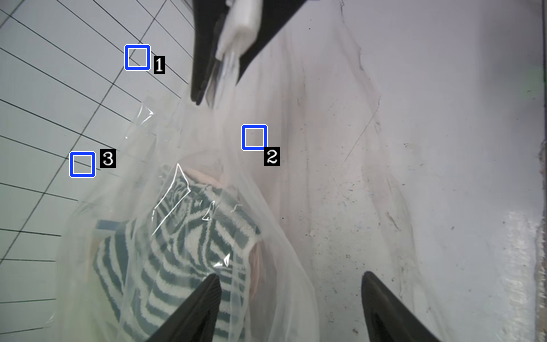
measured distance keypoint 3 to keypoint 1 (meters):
0.28
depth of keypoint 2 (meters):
0.33
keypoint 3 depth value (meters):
0.45
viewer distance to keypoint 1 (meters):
0.50
